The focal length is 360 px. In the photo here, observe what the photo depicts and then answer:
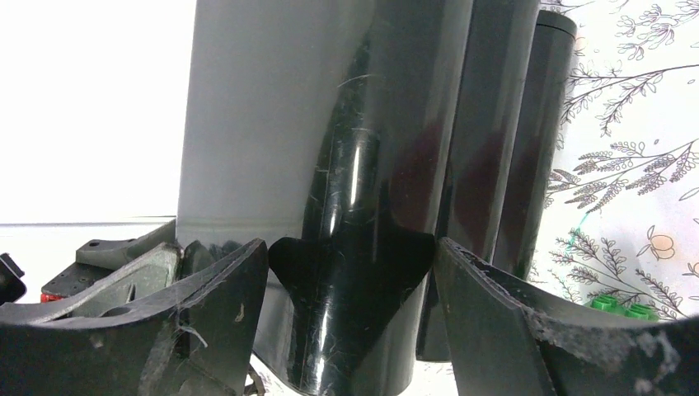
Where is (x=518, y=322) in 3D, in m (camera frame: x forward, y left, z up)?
(0.073, -0.034, -0.025)

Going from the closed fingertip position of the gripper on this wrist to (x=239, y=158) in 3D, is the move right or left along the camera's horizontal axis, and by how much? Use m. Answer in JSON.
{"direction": "left", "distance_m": 0.054}

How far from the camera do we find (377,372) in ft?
0.423

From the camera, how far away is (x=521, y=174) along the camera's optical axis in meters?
0.206

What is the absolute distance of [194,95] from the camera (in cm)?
21.7

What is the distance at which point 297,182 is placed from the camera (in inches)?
5.37

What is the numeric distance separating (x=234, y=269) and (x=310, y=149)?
0.166ft

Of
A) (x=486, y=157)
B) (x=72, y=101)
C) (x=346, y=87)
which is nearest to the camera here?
(x=346, y=87)

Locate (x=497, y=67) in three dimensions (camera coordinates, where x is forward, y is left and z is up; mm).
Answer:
(149, -61, 57)

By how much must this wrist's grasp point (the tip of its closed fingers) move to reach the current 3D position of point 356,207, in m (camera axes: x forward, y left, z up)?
(-0.030, -0.002, 0.016)

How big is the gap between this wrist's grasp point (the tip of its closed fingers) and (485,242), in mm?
65

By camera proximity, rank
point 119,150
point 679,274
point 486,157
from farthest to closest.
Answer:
point 119,150
point 679,274
point 486,157

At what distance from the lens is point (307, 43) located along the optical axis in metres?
0.134

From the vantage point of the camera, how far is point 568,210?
0.234 m

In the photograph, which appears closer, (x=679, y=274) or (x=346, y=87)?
(x=346, y=87)

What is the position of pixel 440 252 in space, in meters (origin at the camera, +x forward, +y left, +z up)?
(0.137, -0.034, -0.019)

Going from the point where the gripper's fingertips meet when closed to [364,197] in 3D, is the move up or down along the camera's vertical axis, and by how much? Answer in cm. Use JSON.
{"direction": "up", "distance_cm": 2.0}

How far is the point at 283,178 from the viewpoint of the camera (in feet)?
0.471

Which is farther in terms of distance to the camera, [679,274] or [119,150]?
[119,150]

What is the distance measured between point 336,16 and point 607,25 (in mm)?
198

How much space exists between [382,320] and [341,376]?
0.080ft

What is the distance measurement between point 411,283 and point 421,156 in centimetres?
4.6

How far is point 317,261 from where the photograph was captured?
0.127 metres

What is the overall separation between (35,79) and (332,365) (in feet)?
2.053

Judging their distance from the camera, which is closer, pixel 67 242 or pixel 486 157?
pixel 486 157

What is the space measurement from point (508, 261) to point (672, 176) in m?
0.101

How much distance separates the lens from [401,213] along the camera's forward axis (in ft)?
0.404
